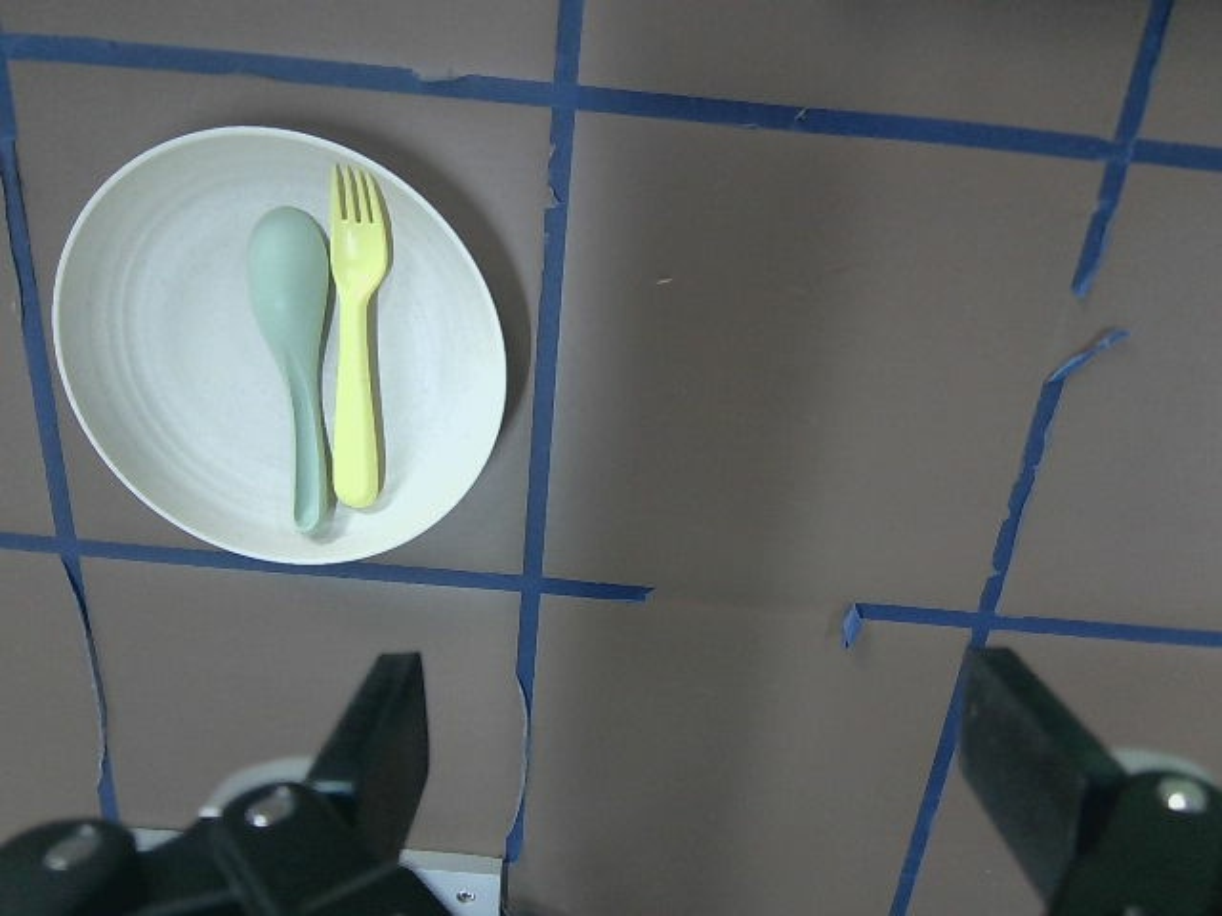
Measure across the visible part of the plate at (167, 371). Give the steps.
Actual span ≈ 19.7 cm
Edges: (110, 177), (445, 512)
Span in pixels = √((445 - 110)² + (512 - 177)²) = 474 px
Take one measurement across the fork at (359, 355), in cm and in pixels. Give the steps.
Actual span ≈ 15.4 cm
Edges: (359, 168), (359, 506)
Span in pixels = 506 - 168 = 338 px
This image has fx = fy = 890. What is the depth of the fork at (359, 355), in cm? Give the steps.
Distance from the camera = focal length · actual span / span in pixels = 890 · 15.4 / 338 = 40.6 cm
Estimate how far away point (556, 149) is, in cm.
38.2
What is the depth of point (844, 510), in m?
0.443
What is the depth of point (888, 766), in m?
0.500
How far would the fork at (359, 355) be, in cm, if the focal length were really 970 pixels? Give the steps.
Distance from the camera = focal length · actual span / span in pixels = 970 · 15.4 / 338 = 44.2 cm
